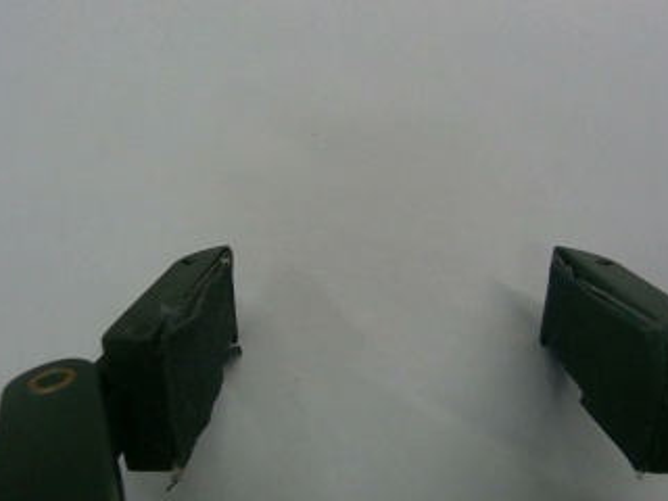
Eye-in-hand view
direct distance the spot at pixel (x=487, y=232)–the spot at pixel (x=418, y=211) (millimetres) = 20
spatial distance the spot at pixel (x=391, y=180) to the spot at pixel (x=666, y=236) (millimetres) = 78
true distance the spot at pixel (x=627, y=259) to the spot at pixel (x=9, y=314) (millimetres) = 157
distance camera to the spot at pixel (x=418, y=211) (millimetres) = 124
the spot at pixel (x=9, y=314) z-depth (millimetres) = 111
the spot at pixel (x=391, y=180) depth value (millimetres) = 130
